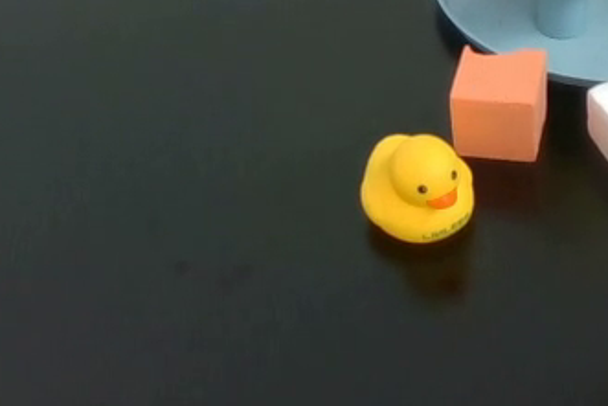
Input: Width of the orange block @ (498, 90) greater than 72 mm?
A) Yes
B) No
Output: B) No
